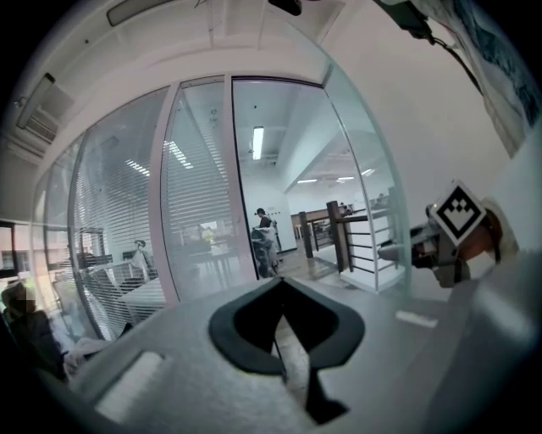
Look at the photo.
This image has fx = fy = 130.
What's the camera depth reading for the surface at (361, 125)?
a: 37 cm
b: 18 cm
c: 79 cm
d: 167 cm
c

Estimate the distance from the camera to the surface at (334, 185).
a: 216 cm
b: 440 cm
b

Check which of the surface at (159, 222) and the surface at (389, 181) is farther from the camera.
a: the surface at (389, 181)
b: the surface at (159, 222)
a

